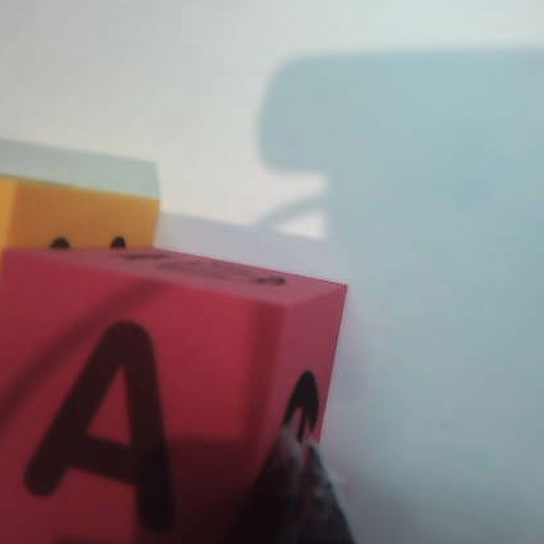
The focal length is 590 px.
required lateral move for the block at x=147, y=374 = left
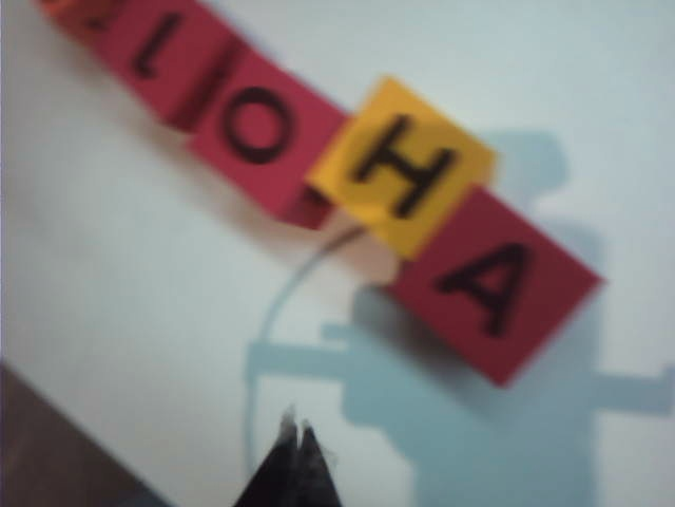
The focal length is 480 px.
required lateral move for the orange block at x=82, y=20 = left
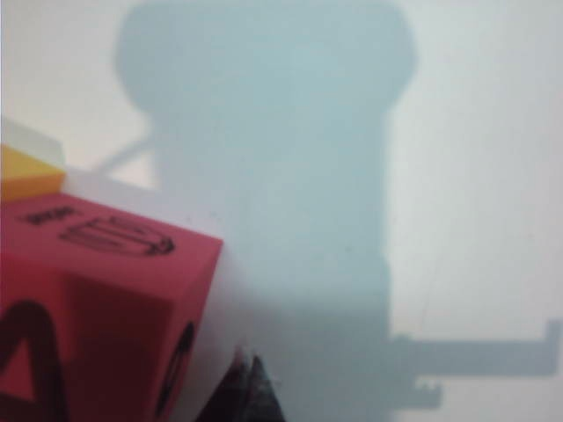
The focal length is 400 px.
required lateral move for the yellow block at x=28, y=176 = left
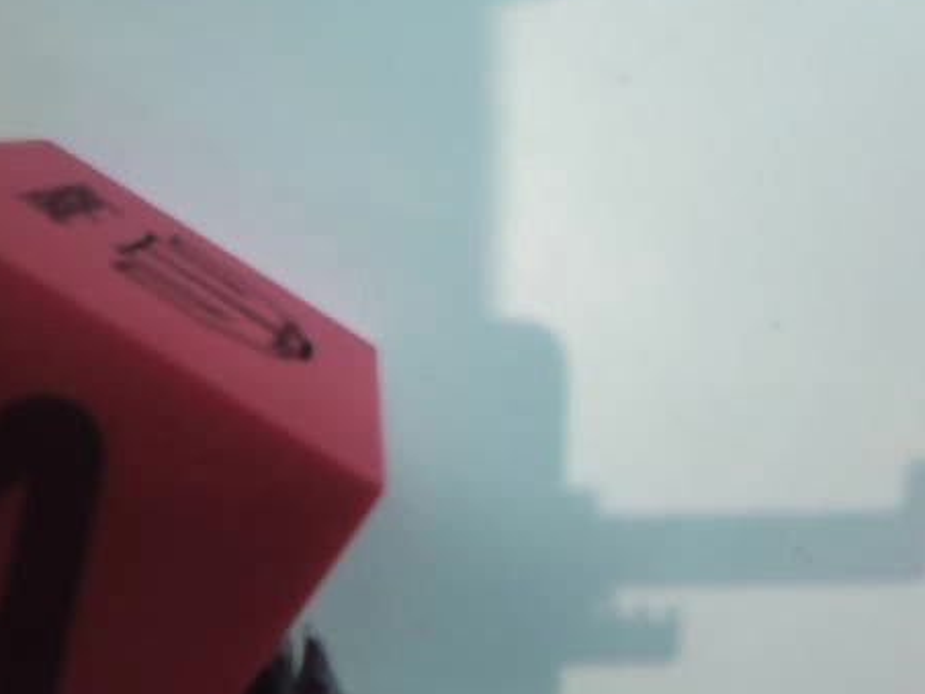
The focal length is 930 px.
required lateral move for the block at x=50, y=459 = left
